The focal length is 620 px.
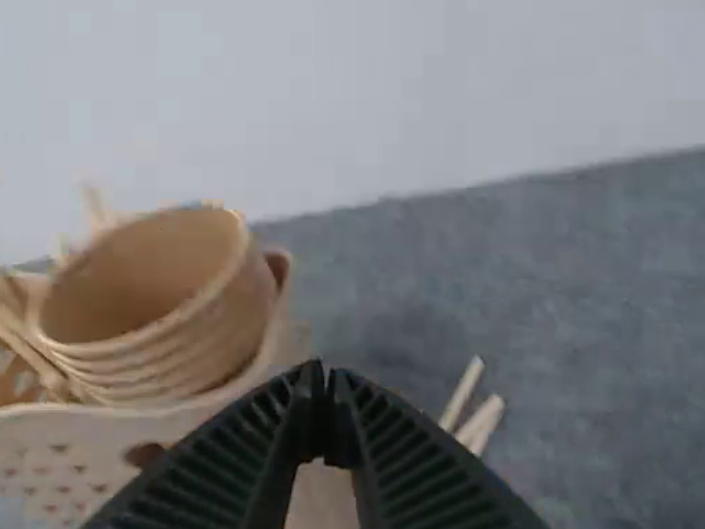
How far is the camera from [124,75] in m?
0.48

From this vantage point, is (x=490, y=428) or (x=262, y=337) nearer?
(x=262, y=337)

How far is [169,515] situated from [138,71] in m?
0.45

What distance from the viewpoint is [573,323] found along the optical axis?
38.1 centimetres

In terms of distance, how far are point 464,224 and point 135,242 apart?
28.0 centimetres

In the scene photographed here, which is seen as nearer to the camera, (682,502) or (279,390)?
(279,390)

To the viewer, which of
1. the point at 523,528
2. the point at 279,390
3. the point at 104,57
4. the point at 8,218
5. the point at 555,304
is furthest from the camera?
the point at 8,218

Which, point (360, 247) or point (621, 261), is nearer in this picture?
point (621, 261)

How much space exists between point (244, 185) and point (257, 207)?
0.99 inches

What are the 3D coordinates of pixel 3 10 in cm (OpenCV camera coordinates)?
(-24.8, -18.1, 44.7)

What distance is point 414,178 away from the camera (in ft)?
1.75

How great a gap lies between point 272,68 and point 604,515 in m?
0.37

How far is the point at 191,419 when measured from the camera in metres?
0.22

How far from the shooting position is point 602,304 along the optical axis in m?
0.39

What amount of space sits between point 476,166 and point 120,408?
0.38 meters

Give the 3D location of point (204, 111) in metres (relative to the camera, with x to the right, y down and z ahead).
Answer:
(-0.117, -0.122, 0.496)

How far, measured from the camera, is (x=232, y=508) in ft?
0.29

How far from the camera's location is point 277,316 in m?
0.23

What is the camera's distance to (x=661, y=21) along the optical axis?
43.2cm

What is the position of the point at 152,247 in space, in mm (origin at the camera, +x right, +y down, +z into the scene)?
(-83, -7, 261)

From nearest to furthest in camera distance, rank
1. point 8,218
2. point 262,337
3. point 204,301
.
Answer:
point 204,301 < point 262,337 < point 8,218

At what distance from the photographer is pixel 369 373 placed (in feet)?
1.27

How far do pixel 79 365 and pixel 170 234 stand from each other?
0.228ft
